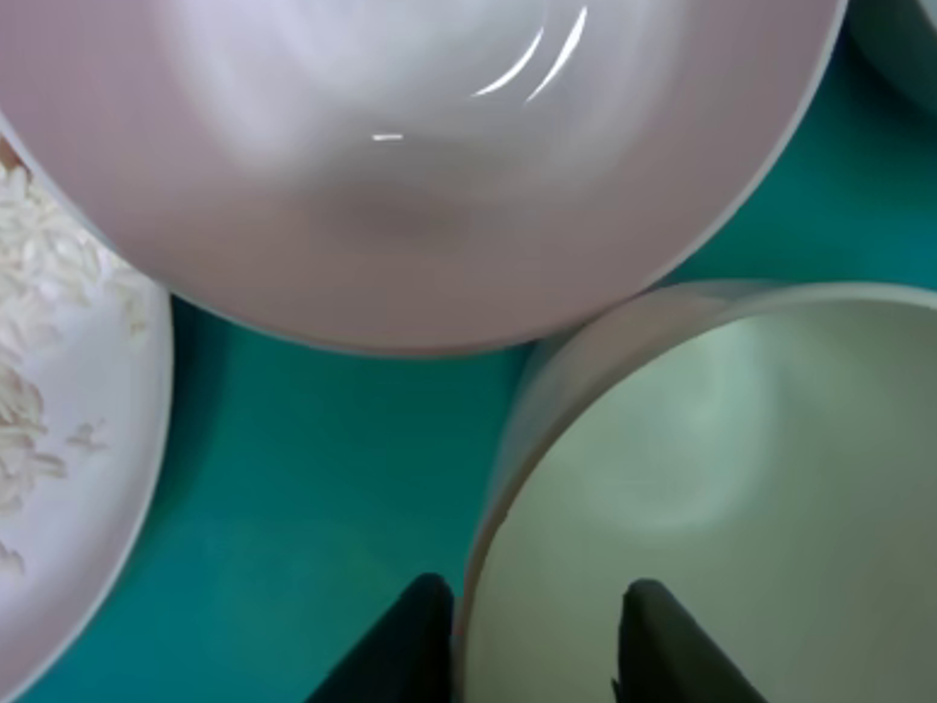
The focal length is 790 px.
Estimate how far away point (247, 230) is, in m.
0.12
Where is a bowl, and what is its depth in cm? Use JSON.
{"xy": [404, 119], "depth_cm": 14.4}
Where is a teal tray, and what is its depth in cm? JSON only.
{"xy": [329, 455], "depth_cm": 16.0}
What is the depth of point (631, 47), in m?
0.14
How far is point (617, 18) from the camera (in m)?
0.14
